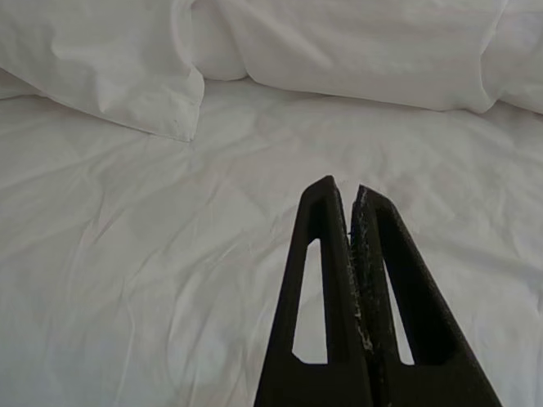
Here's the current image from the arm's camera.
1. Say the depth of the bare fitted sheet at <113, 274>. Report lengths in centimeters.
approximately 45.1 cm
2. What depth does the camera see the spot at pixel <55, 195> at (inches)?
approximately 21.2 in
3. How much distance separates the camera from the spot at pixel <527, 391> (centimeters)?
approximately 35.5 cm
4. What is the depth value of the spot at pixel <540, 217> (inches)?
approximately 18.4 in
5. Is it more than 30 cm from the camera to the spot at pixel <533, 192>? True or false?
true
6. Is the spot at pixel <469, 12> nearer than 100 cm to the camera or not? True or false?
true
